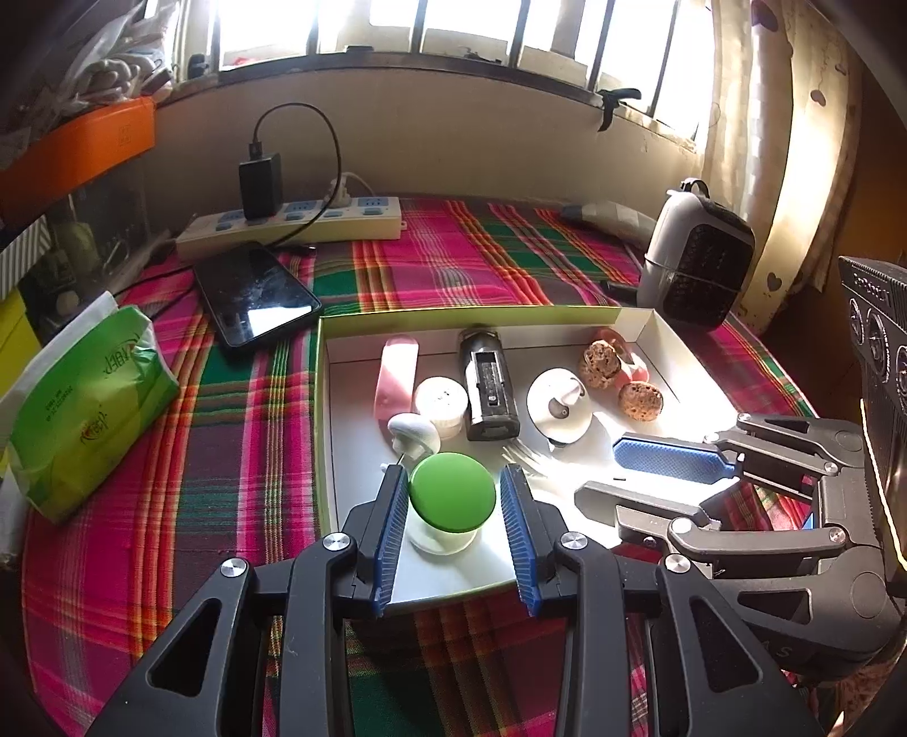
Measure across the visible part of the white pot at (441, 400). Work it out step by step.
Physical size ~ 3.0 cm
Edge pixels: (422, 381), (463, 425)
Size in pixels = sqrt((463 - 422)**2 + (425 - 381)**2) = 60 px
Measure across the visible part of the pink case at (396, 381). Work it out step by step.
Physical size ~ 1.8 cm
Edge pixels: (378, 379), (414, 383)
Size in pixels = sqrt((414 - 378)**2 + (383 - 379)**2) = 36 px
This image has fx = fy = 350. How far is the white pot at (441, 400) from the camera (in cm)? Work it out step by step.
Depth = focal length * physical size / size in pixels = 350 * 3.0 / 60 = 17.5 cm
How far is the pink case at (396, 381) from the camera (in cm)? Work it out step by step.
Depth = focal length * physical size / size in pixels = 350 * 1.8 / 36 = 17.5 cm
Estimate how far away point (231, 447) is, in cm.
15.5
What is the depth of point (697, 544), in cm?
8.1
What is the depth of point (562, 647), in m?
0.112
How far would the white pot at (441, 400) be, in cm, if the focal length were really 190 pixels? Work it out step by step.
Depth = focal length * physical size / size in pixels = 190 * 3.0 / 60 = 9.5 cm
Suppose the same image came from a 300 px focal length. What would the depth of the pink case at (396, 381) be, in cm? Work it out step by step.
Depth = focal length * physical size / size in pixels = 300 * 1.8 / 36 = 15.0 cm
